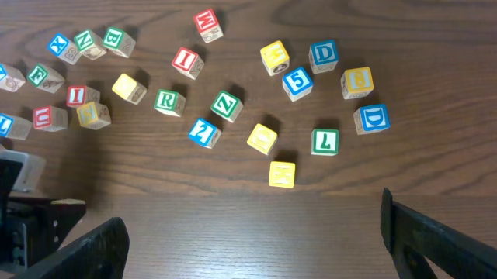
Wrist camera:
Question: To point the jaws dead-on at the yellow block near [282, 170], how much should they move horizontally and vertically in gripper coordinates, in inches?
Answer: 1.7 inches to the right, 3.7 inches down

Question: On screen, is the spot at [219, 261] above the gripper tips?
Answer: No

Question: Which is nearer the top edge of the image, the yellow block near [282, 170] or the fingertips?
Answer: The yellow block near [282, 170]

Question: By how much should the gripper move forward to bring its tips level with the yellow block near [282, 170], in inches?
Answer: About 7.7 inches

